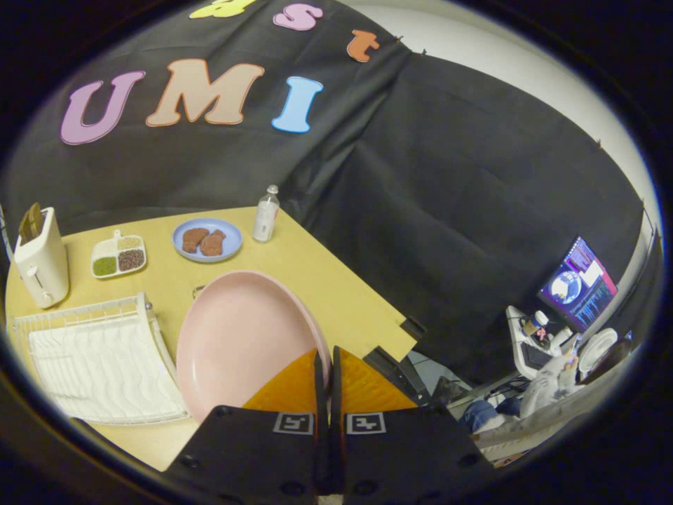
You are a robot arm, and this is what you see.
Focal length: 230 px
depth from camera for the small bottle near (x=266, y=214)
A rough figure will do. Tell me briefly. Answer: It's roughly 658 mm from the lens.
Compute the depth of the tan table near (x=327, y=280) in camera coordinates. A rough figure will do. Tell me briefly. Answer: Around 698 mm.
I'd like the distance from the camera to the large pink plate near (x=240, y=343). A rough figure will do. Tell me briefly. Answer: Somewhere near 183 mm.
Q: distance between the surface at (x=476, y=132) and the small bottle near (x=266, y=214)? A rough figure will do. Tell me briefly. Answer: Straight line: 984 mm.
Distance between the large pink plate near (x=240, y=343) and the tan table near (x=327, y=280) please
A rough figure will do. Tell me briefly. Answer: Around 519 mm, point to point.
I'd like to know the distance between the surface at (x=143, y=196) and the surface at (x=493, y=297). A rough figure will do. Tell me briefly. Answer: About 1561 mm.
